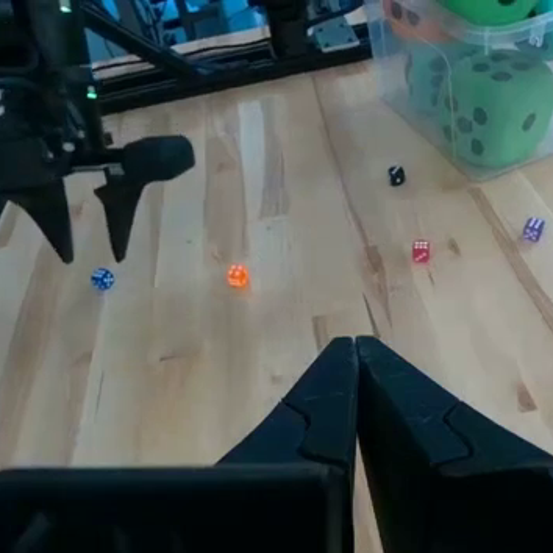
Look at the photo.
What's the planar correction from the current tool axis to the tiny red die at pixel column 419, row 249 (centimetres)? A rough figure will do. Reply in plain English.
In the gripper's own frame, pointing the fingers straight at the tiny red die at pixel column 419, row 249 calls for a shift of 8 centimetres to the right and 7 centimetres down.
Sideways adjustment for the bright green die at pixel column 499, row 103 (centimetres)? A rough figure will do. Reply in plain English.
The arm's lateral step to align the jaws with the bright green die at pixel column 499, row 103 is 14 centimetres to the right.
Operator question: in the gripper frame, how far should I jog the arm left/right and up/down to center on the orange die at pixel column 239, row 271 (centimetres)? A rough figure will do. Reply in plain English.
The in-plane displacement from the gripper axis to the orange die at pixel column 239, row 271 amounts to 7 centimetres to the left and 9 centimetres down.
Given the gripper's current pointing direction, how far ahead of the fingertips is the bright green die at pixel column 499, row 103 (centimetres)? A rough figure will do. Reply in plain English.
Depth-wise, along the approach, the bright green die at pixel column 499, row 103 lies in front of the fingers by 35 centimetres.
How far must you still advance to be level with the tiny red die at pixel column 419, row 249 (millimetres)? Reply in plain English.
Ignoring sideways offset, the tiny red die at pixel column 419, row 249 is ahead of the fingertips along the gripper's axis by 311 millimetres.
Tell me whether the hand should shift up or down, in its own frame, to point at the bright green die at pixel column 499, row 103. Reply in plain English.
To aim directly at the bright green die at pixel column 499, row 103, the end effector must shift, in its own frame, up.
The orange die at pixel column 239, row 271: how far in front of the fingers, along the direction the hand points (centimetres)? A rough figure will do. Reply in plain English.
The remaining forward travel before the fingers are even with the orange die at pixel column 239, row 271 is 31 centimetres.
